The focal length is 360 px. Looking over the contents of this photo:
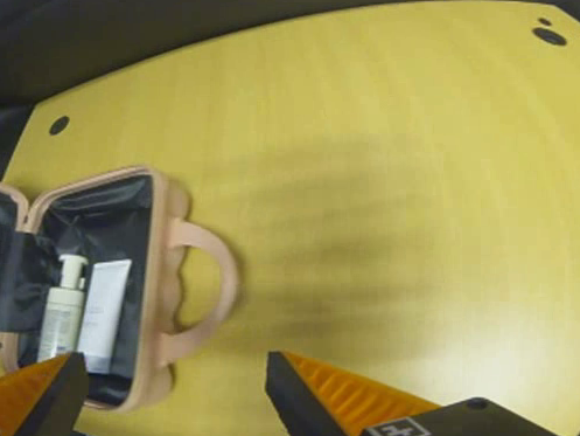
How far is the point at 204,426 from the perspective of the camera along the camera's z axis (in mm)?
293

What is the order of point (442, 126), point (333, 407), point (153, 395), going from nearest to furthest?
1. point (333, 407)
2. point (153, 395)
3. point (442, 126)

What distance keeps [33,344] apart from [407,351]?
1.463 feet

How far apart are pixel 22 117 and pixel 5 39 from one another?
0.326 m

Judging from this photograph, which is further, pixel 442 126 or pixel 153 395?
pixel 442 126

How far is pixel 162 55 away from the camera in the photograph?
0.535m

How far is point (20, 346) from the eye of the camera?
1.086 feet

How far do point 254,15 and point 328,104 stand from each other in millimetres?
237

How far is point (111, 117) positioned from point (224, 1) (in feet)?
0.963

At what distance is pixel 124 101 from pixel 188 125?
0.538 feet

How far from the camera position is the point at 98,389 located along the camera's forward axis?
288mm

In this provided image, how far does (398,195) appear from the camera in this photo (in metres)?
0.343

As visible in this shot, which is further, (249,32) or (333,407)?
(249,32)

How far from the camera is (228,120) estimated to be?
43.7 centimetres

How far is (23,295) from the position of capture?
1.118 ft

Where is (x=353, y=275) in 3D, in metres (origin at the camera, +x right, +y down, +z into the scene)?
(0.062, 0.058, 0.327)

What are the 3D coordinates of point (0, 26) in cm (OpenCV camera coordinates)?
(-39.6, -37.0, 32.2)

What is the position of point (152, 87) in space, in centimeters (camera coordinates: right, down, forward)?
(-20.4, -24.7, 50.7)

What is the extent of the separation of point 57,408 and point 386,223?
0.314 metres

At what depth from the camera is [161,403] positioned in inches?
12.16

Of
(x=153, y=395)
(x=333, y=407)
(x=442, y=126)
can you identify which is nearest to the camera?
(x=333, y=407)

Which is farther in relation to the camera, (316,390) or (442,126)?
(442,126)

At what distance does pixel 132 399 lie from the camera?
25.1 cm
